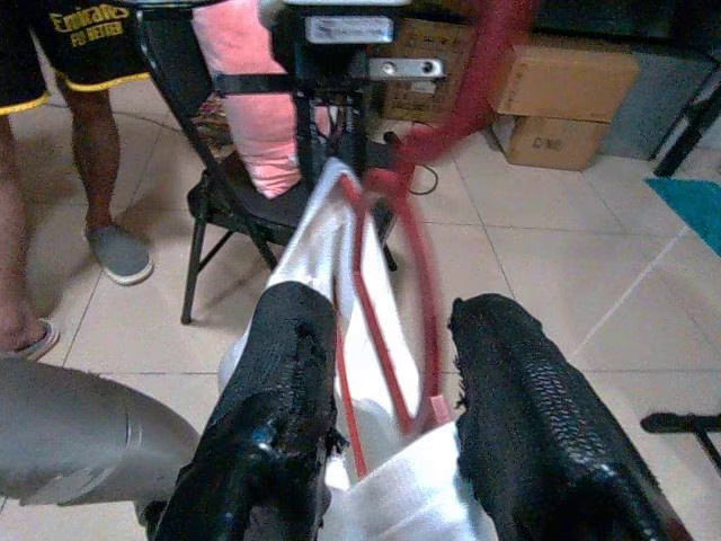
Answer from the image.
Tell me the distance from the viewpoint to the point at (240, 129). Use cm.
approximately 78.6 cm
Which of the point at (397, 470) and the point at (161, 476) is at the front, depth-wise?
the point at (397, 470)
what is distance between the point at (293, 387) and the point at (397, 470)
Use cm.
approximately 3.0 cm
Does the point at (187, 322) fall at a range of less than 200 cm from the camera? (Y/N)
Y
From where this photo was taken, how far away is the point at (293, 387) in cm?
approximately 6.6 cm
